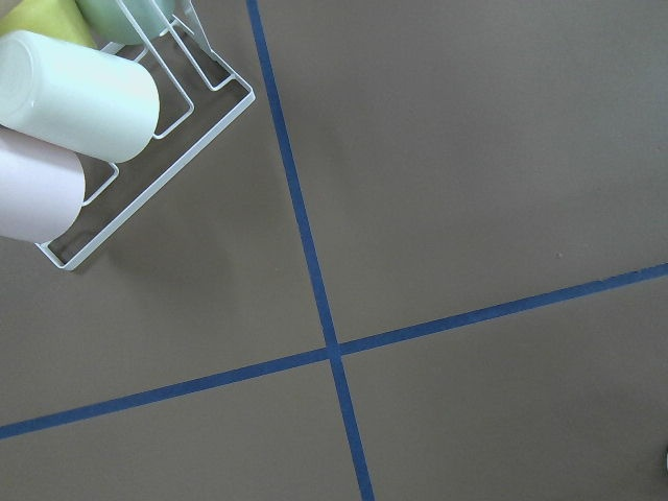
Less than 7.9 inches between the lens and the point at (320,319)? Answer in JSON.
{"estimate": false}

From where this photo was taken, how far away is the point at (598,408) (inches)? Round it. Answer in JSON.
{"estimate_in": 15}

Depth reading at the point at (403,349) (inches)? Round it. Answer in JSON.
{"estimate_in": 16}

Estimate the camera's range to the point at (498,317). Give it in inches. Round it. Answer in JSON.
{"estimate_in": 16}

